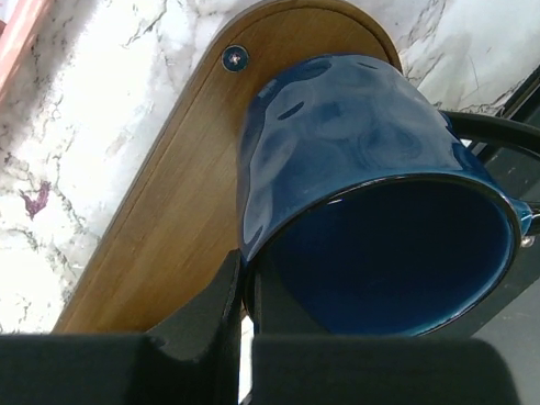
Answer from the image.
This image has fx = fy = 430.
- deeper object, the point at x=181, y=304 vs the point at x=83, y=148: point at x=181, y=304
- distance camera to the point at x=36, y=145 (cm): 22.2
- depth diff the point at x=529, y=274 - the point at x=386, y=311 (cm): 16.7
- the point at x=447, y=260 distance from the point at x=36, y=145 (cm): 20.4
